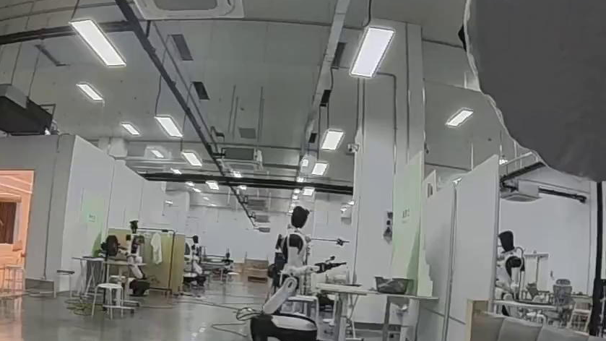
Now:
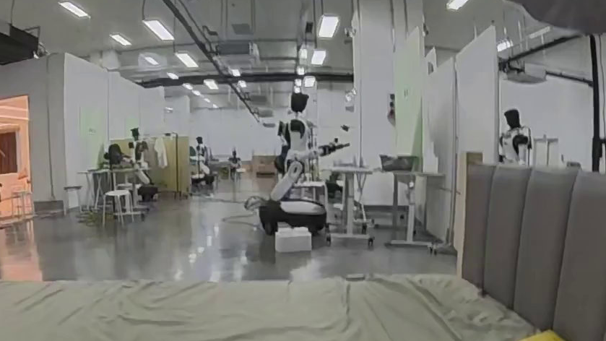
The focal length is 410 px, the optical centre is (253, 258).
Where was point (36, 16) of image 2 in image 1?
[53, 93]
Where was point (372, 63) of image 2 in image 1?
[372, 179]
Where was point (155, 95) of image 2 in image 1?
[157, 188]
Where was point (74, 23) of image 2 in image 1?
[88, 106]
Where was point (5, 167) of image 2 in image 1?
[1, 236]
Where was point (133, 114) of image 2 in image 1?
[134, 206]
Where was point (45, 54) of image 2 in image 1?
[56, 132]
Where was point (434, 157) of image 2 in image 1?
[429, 280]
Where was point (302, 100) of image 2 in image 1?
[302, 215]
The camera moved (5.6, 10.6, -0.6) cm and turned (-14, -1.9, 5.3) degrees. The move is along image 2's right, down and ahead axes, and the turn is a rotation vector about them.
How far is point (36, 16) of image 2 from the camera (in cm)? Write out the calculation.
In image 1: (53, 93)
Lens distortion: too large to triangulate
Depth by eye ~ 599.5 cm
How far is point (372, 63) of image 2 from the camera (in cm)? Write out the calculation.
In image 1: (372, 179)
Lens distortion: too large to triangulate
Depth by eye ~ 543.0 cm
